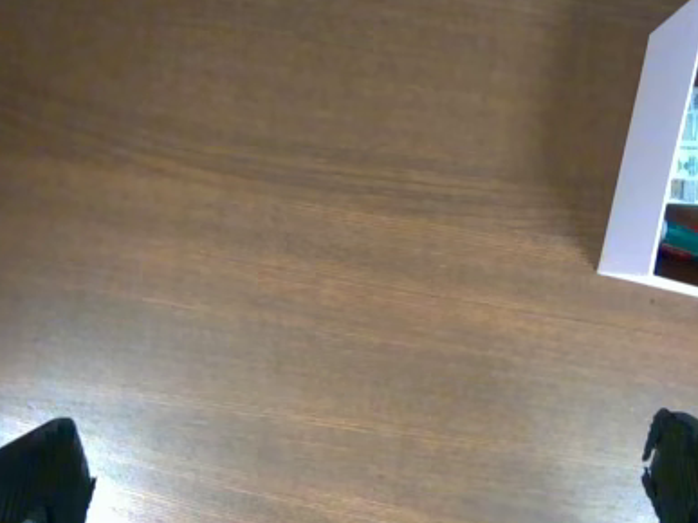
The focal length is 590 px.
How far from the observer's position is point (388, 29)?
1.488 ft

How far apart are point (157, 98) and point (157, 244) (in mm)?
117

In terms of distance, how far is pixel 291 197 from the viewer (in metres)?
0.459

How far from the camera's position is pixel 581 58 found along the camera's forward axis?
43.9cm

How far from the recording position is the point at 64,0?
1.573ft

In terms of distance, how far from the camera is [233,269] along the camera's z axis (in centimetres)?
46.3

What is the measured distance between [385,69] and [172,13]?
0.585 feet

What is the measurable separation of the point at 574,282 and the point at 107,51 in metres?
0.413

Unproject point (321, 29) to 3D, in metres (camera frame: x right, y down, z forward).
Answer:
(-0.021, -0.184, 0.459)

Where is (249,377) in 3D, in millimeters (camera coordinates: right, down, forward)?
(-76, 90, 461)

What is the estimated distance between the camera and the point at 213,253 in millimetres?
465

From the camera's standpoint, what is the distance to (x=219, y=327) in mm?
464

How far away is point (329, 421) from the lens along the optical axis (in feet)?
1.493

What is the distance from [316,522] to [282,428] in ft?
0.249

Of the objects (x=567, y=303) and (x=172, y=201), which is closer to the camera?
(x=567, y=303)

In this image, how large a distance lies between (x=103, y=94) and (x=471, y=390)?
1.225 ft

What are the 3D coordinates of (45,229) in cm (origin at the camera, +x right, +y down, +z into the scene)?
(-24.2, -2.6, 47.8)

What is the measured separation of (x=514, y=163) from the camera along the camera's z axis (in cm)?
44.3

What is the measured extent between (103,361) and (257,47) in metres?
0.276
